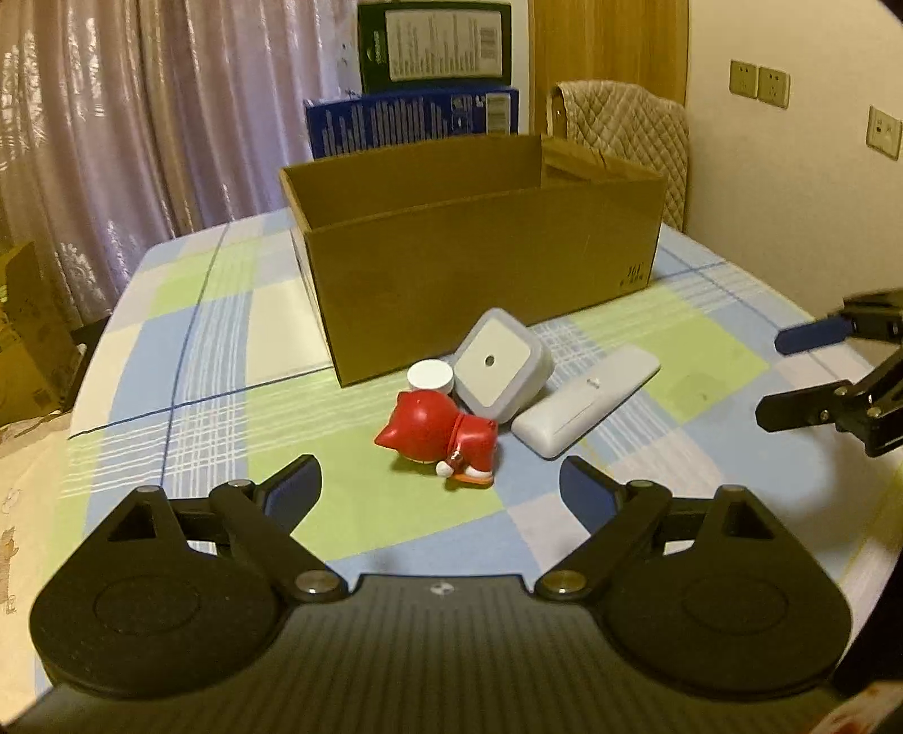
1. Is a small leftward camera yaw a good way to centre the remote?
no
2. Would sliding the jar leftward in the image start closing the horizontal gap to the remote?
no
